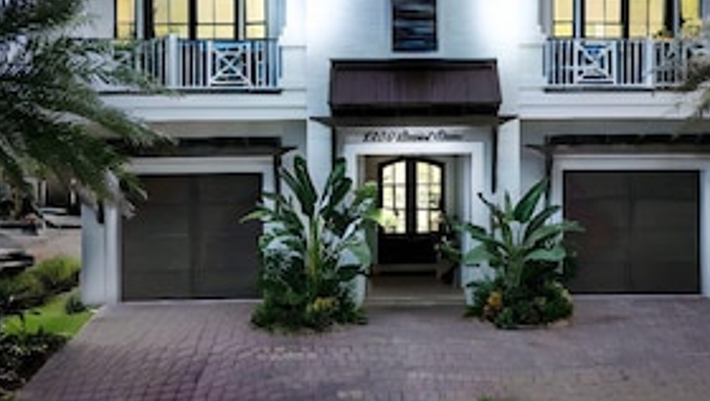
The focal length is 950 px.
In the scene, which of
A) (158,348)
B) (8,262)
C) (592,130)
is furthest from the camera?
(8,262)

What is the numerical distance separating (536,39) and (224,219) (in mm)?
6731

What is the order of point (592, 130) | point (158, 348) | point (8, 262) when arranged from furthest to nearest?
point (8, 262)
point (592, 130)
point (158, 348)

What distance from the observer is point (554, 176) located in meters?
17.7

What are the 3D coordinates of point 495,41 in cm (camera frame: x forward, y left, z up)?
(1731, -260, 293)

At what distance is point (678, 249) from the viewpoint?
58.5 ft

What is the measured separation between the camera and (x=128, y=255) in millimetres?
18414

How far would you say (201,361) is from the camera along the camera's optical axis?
46.6 feet

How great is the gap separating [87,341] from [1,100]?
13.4 feet

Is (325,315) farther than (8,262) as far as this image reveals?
No

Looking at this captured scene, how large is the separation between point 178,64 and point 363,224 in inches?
176

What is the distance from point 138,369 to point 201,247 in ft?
15.1

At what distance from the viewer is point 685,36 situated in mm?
16406

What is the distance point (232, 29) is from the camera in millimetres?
18197

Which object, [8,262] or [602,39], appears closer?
[602,39]

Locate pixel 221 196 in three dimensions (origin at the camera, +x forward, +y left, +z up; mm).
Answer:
(18232, 2480, 88)

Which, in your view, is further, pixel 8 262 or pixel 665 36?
pixel 8 262

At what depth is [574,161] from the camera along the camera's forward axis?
17724 millimetres

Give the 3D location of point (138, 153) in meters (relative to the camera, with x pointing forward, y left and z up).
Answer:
(18.00, 3.98, 0.89)

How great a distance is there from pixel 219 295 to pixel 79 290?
2676 mm

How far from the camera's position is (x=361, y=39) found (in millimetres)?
17434

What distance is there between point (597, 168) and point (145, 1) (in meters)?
9.09

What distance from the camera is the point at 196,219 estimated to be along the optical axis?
59.9 feet
